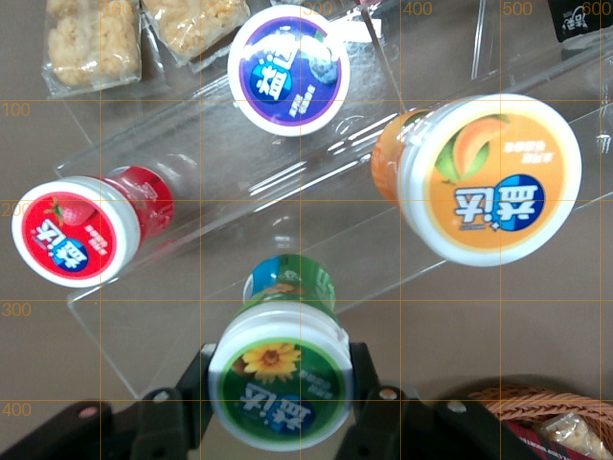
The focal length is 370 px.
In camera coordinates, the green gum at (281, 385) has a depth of 5 in.
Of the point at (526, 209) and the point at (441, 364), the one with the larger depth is the point at (441, 364).
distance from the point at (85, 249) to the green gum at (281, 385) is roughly 5 in
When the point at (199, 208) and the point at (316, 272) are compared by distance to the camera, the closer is the point at (316, 272).
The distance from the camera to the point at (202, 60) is 12 in.
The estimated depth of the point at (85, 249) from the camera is 7 in.
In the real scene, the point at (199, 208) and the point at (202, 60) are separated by 5 in, point to point.
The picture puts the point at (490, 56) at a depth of 13 in.
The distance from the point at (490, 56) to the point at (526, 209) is 10 in.
